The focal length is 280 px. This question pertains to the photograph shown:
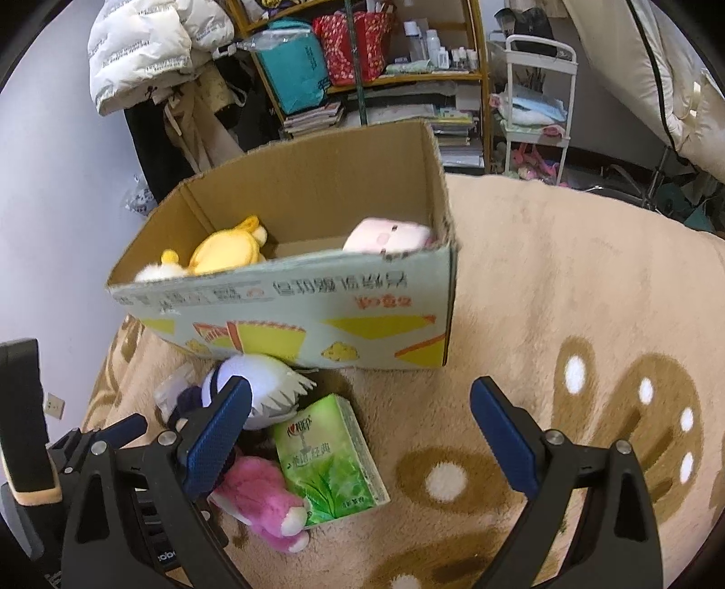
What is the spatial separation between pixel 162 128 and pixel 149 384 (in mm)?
860

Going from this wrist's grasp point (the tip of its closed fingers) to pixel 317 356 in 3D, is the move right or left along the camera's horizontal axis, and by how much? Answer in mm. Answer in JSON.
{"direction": "left", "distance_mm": 29}

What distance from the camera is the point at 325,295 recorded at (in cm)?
12.0

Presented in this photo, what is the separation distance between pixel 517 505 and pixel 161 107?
1143mm

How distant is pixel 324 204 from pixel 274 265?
159 mm

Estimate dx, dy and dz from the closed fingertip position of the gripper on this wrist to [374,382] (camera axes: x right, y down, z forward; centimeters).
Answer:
(0.8, 2.0, 5.9)

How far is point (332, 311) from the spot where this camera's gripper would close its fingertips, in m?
0.035

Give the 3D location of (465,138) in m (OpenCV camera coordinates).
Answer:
(0.353, -0.549, 0.784)

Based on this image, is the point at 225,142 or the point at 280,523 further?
the point at 225,142

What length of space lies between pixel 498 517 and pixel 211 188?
1.191 feet

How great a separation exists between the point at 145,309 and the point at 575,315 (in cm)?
33.1

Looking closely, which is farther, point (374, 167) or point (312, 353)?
point (374, 167)

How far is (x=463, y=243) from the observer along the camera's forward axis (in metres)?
0.244

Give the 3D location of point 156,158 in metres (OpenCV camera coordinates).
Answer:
(-0.681, -0.473, 0.657)

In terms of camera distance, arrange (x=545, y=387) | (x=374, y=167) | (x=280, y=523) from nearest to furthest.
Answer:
1. (x=280, y=523)
2. (x=545, y=387)
3. (x=374, y=167)

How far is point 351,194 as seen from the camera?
0.235 m

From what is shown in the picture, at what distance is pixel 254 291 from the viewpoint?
121mm

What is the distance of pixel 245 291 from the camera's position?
12.2 centimetres

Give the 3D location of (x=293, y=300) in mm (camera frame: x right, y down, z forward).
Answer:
(-31, 0, 125)

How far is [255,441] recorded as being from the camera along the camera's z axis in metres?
0.187

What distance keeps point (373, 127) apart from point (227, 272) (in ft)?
0.501

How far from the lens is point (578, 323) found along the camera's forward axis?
17.3 centimetres

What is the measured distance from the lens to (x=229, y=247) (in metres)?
0.233

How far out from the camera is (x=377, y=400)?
0.181m

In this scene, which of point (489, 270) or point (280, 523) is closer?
point (280, 523)

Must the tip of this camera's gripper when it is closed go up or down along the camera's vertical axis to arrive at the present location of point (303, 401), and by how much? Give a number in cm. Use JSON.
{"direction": "down", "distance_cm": 3.2}

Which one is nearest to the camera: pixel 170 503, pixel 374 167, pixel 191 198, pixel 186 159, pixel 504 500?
pixel 170 503
